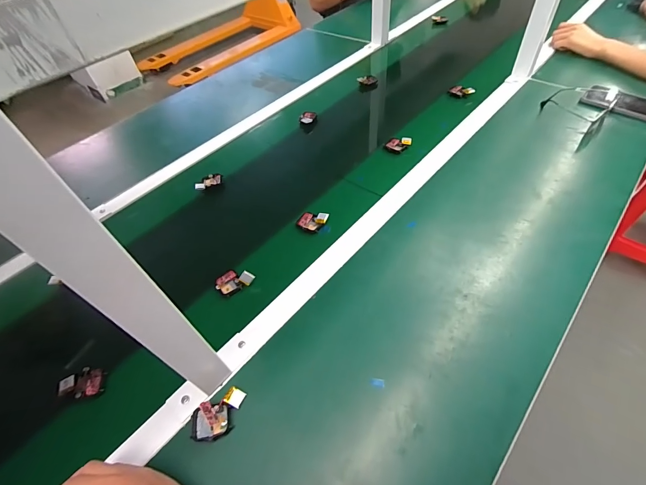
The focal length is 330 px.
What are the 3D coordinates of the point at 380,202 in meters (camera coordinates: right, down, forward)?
(0.103, -0.072, 0.606)

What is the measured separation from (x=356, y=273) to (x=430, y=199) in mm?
212

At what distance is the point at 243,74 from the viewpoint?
1049 mm

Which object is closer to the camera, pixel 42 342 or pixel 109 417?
pixel 109 417

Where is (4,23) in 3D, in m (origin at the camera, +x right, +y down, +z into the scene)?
(-0.164, -0.112, 0.172)

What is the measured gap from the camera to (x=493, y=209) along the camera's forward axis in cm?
58.5

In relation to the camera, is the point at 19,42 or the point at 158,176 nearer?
the point at 19,42

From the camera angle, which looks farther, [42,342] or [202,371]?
[42,342]

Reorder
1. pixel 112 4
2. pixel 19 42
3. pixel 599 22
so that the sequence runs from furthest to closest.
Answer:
1. pixel 599 22
2. pixel 112 4
3. pixel 19 42

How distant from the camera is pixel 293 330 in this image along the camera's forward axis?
475 mm

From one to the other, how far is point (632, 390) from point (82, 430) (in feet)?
4.104

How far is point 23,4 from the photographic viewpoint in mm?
173

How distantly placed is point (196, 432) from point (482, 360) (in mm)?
370

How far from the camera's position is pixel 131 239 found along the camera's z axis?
1.990 ft

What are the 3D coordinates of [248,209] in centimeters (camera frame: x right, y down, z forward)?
(-17.4, -7.7, 78.1)

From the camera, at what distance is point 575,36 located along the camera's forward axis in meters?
0.858

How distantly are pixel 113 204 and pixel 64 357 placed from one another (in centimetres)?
48.5

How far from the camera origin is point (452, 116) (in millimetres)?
767

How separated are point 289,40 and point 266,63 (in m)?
0.123

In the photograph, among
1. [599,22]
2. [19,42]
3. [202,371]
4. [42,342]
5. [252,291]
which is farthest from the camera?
[599,22]

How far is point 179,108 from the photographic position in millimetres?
923

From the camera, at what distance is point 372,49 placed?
1.015 meters
